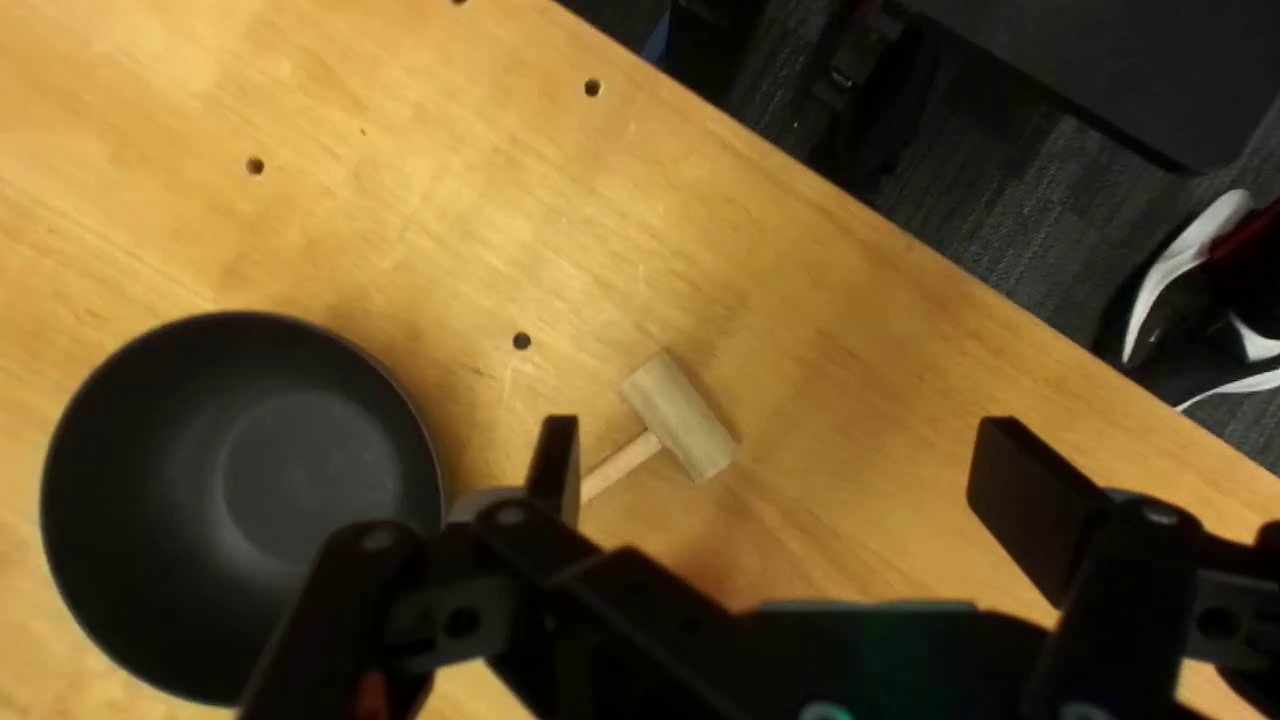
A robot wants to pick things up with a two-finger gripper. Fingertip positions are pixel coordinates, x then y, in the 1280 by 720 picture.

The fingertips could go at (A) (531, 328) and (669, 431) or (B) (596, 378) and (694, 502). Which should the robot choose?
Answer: B

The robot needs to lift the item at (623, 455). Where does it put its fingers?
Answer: [[588, 388], [721, 497]]

